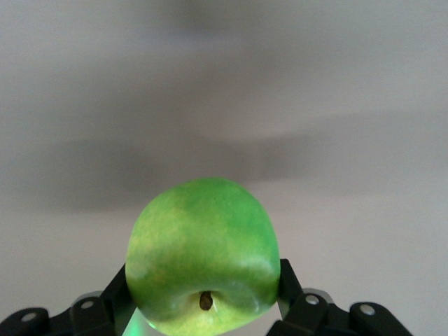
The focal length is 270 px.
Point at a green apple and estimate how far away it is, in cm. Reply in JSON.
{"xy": [203, 260], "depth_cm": 11.3}
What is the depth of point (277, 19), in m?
0.169
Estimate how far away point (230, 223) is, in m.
0.121
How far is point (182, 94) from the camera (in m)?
0.202
